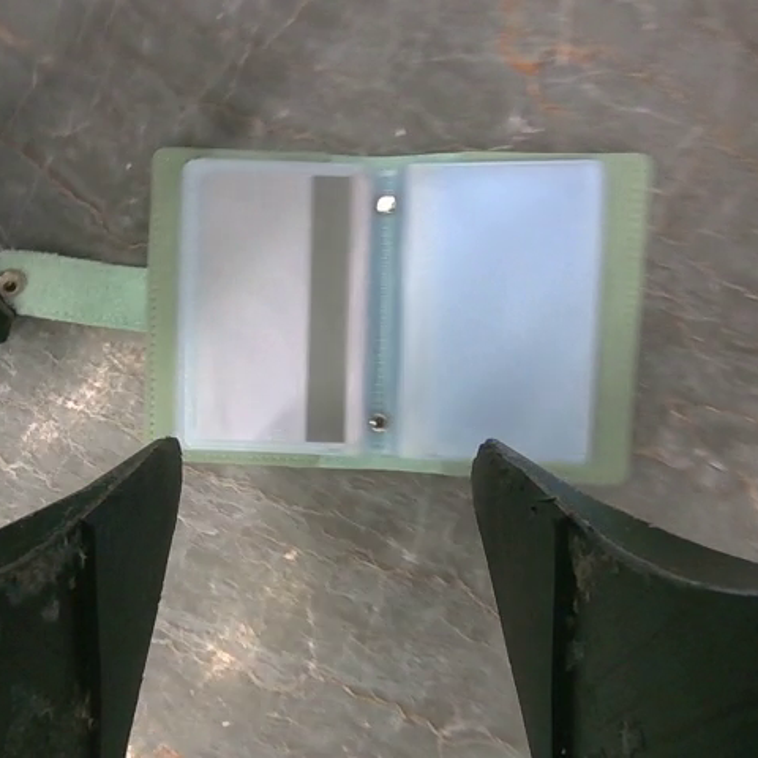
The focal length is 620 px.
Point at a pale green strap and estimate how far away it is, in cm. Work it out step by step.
Location: (75, 291)
Edges: (59, 319), (68, 258)
Size in pixels = √((68 − 59)² + (319 − 258)²) = 62 px
True size ≈ 2.1 cm
Distance = focal length × true size ÷ size in pixels = 620 × 2.1 ÷ 62 = 21.0 cm
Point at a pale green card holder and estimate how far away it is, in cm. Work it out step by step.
Location: (387, 394)
Edges: (15, 287), (638, 320)
Size in pixels = √((638 − 15)² + (320 − 287)²) = 624 px
True size ≈ 20.8 cm
Distance = focal length × true size ÷ size in pixels = 620 × 20.8 ÷ 624 = 20.7 cm
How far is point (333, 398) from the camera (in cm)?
20.4
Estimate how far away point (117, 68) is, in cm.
20.6
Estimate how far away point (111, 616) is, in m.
0.102
